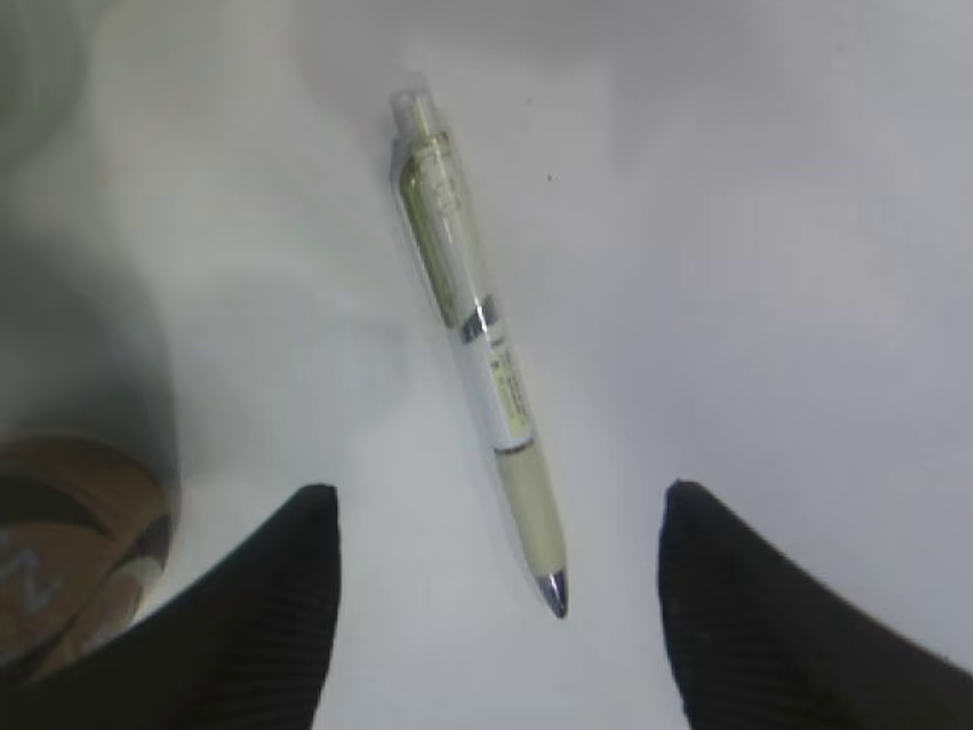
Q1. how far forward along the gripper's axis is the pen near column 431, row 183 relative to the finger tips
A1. About 9 centimeters

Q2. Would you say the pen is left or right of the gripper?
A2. Left

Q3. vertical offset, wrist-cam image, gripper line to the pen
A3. 4 centimeters up

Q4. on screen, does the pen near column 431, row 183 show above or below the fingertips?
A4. Above

